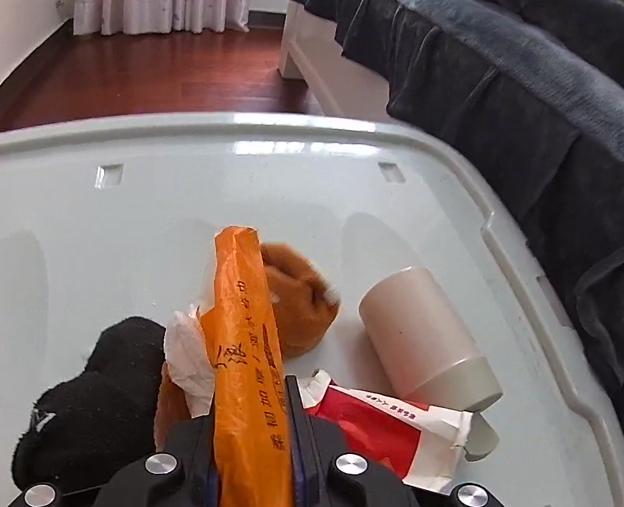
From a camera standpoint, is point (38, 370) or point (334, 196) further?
point (334, 196)

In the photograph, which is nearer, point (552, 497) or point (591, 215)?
point (552, 497)

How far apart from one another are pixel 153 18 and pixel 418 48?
60.17 inches

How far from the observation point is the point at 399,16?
489 millimetres

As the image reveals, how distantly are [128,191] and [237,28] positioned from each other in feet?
5.771

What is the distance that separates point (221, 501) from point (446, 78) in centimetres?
46.6

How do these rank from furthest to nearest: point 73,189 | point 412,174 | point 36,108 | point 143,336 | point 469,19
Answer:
point 36,108 > point 469,19 > point 412,174 > point 73,189 > point 143,336

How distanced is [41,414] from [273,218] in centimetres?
18.9

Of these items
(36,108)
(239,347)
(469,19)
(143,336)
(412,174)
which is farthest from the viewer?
(36,108)

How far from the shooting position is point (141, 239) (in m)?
0.223

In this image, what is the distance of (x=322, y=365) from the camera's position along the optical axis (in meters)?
0.195

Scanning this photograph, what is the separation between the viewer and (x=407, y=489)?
68 millimetres

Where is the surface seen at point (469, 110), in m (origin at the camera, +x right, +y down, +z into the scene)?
(0.169, -0.153, 0.375)

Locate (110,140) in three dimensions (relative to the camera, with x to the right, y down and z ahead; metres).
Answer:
(-0.161, -0.098, 0.284)

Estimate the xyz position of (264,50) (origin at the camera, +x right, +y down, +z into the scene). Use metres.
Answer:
(-0.180, -0.890, 1.548)

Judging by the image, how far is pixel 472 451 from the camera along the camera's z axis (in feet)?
0.493

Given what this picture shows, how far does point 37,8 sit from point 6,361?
1619 millimetres

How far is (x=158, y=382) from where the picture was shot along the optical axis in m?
0.132

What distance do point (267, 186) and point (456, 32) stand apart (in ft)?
1.017

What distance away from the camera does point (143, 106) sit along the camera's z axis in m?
1.054

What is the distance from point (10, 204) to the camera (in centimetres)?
21.9

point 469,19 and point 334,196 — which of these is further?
point 469,19

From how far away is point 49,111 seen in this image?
977 millimetres
